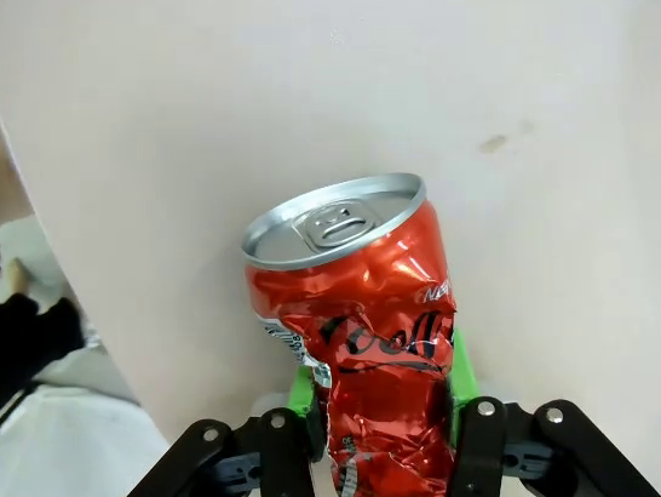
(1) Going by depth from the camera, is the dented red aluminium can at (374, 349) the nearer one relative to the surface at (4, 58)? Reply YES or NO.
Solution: YES
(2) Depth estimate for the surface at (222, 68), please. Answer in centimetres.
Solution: approx. 13.6cm
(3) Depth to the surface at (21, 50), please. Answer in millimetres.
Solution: approx. 128mm
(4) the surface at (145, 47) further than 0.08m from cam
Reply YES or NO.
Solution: YES
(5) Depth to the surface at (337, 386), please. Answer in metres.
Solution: approx. 0.108m
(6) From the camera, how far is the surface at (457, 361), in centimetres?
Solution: approx. 12.2cm
